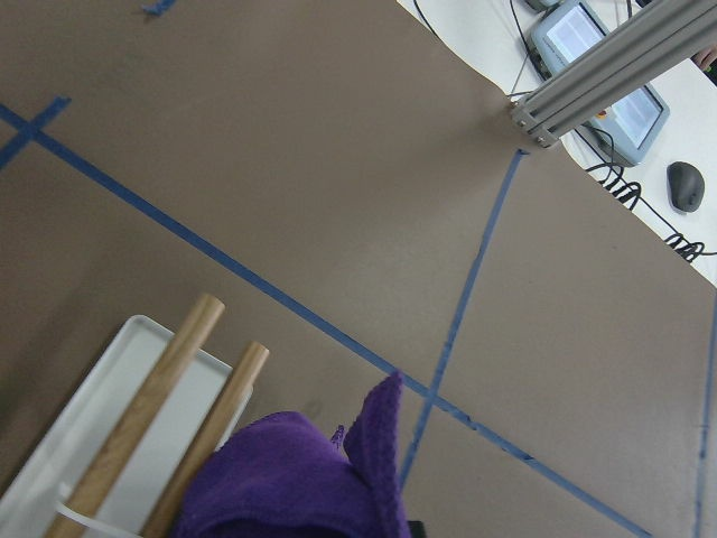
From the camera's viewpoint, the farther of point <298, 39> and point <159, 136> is point <298, 39>.
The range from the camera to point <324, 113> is 0.534 m.
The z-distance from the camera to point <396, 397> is 0.198 m.
